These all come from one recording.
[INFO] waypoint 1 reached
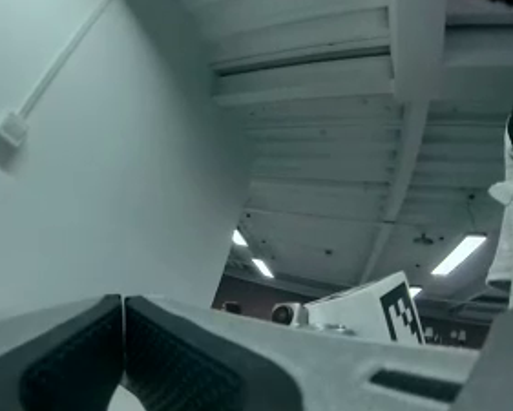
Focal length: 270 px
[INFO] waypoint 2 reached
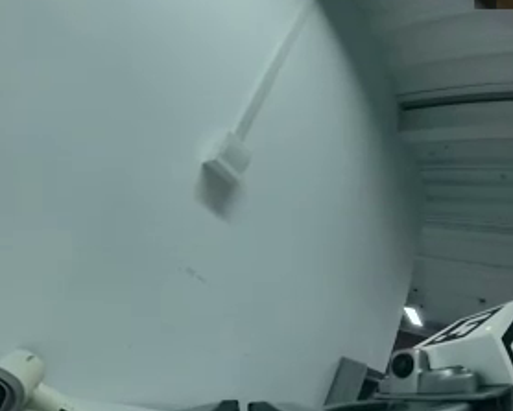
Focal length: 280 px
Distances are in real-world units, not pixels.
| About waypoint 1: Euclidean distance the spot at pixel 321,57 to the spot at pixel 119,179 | 146.0 centimetres |
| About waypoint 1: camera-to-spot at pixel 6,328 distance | 6.2 centimetres |
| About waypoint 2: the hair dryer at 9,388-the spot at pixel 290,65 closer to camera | the hair dryer at 9,388 |
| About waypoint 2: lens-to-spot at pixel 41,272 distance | 37.4 centimetres |
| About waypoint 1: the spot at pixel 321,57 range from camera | 172.2 centimetres |
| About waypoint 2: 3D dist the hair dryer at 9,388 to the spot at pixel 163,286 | 33.6 centimetres |
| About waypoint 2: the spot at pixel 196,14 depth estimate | 62.2 centimetres |
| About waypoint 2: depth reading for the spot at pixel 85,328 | 41.2 centimetres |
